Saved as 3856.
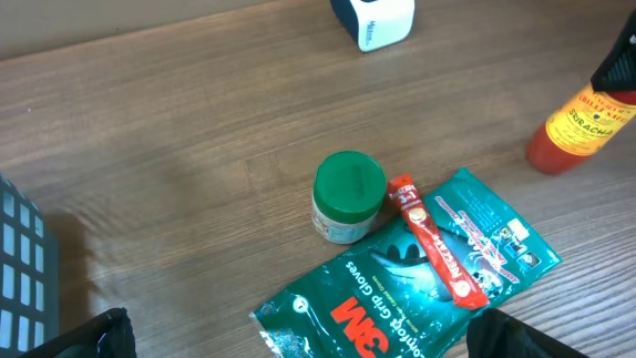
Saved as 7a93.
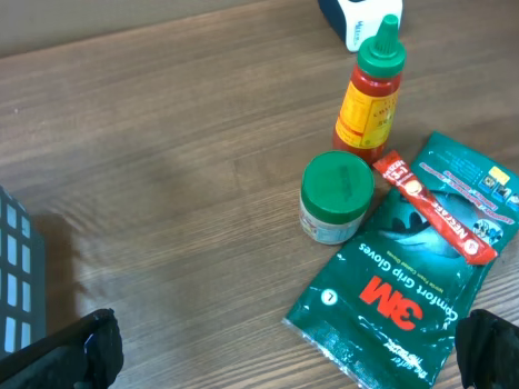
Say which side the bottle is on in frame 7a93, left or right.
right

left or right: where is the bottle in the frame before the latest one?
right

